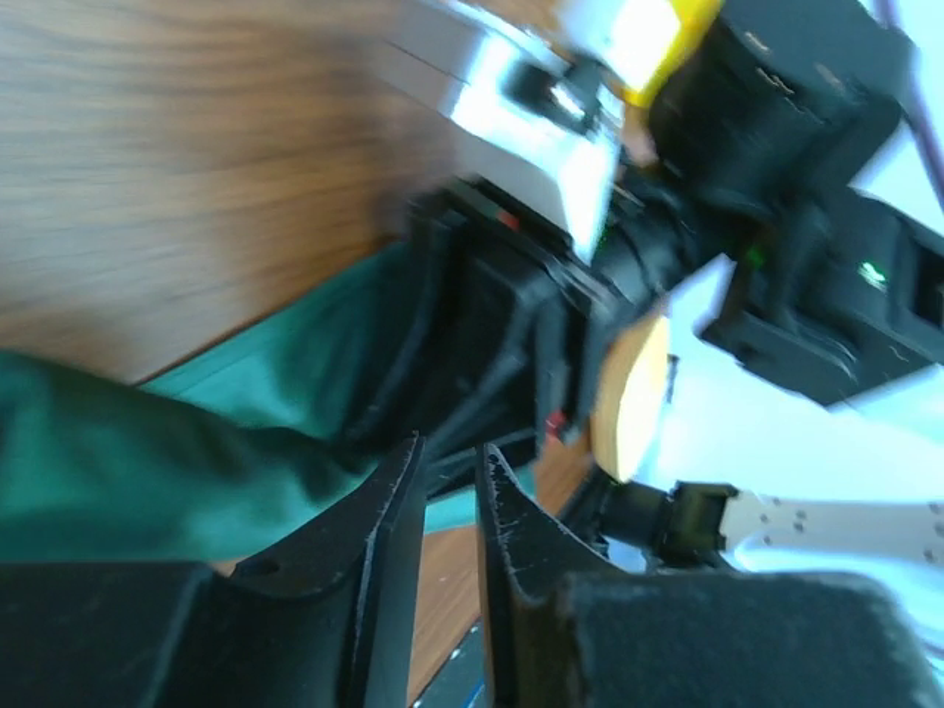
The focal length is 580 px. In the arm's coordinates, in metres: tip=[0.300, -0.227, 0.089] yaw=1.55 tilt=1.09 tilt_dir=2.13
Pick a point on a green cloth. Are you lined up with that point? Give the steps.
Green cloth: pixel (204, 463)
Spot straight below the gripper: (245, 388)
Offset right in the picture ≈ -0.021 m
Offset up in the picture ≈ -0.016 m
Picture right, in the arm's axes = (cos(yaw), sin(yaw)) = (cos(1.55), sin(1.55)) = (0.021, 1.000)
Picture up, in the arm's axes = (-sin(yaw), cos(yaw)) = (-1.000, 0.021)
Move = offset right × picture right + offset up × picture up = -0.021 × (0.021, 1.000) + (-0.016) × (-1.000, 0.021) = (0.016, -0.021) m
Goal = tip + move = (0.300, -0.227) + (0.016, -0.021) = (0.316, -0.248) m
Length of the move = √(0.016² + (-0.021)²) = 0.026 m
Lined up (within 0.02 m)? 0.026 ≥ 0.02, so no
